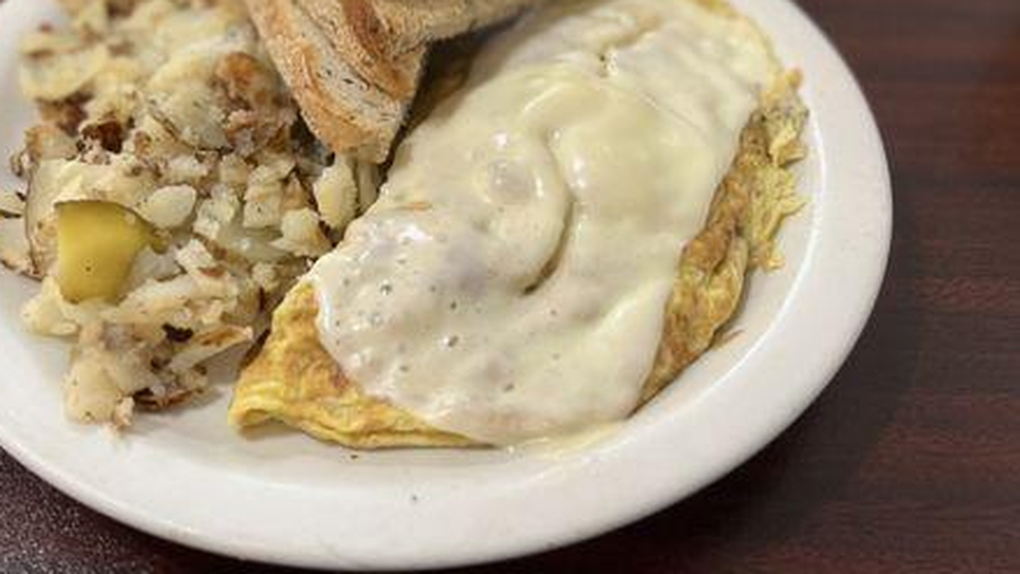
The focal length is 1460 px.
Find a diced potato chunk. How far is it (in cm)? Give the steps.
Pixel: (96, 247)
Edge pixels: (73, 300), (117, 205)
Apparent size = √((117 - 73)² + (300 - 205)²) = 105 px
Real size ≈ 2.9 cm
Distance from the camera = focal length · real size / apparent size = 1460 · 2.9 / 105 = 40.3 cm
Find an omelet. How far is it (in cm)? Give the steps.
Pixel: (575, 242)
Edge pixels: (235, 424), (770, 52)
Apparent size = √((770 - 235)² + (424 - 52)²) = 652 px
Real size ≈ 18.3 cm
Distance from the camera = focal length · real size / apparent size = 1460 · 18.3 / 652 = 41.0 cm
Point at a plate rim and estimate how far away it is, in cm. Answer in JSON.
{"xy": [512, 540], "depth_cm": 35.0}
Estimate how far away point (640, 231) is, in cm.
41.6
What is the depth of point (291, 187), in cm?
43.4
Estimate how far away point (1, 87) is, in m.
0.483
